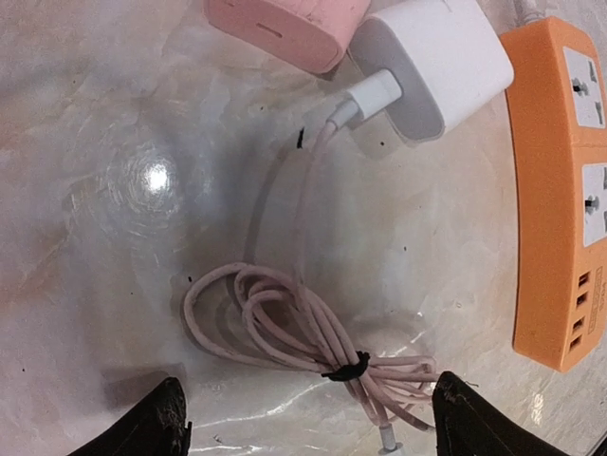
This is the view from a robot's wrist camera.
How far ahead of the fingertips, along the gripper's axis, is the white charger at pixel x=439, y=47? Use millimetres. A rough figure will do. Format: JSON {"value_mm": 34}
How far ahead of the fingertips, along the gripper's axis, is the pink charger at pixel x=308, y=33? Use millimetres. A rough figure will do. Format: JSON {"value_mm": 28}
How far ahead of the fingertips, along the gripper's axis, is the orange power strip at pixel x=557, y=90? Use millimetres. A rough figure will do. Format: JSON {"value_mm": 47}
Going by the picture from the wrist, should the gripper shift up or shift down to point at the white charger at pixel x=439, y=47? Format: JSON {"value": "up"}
sideways move needed to align with the white charger at pixel x=439, y=47? Use millimetres. A rough figure will do. Format: JSON Count left as positive. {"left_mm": -38}
In the gripper's own frame, what is the left/right and up/down move toward the orange power strip? Use millimetres. A rough figure will do. Format: JSON Count left and down as positive. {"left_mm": -97, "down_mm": -93}
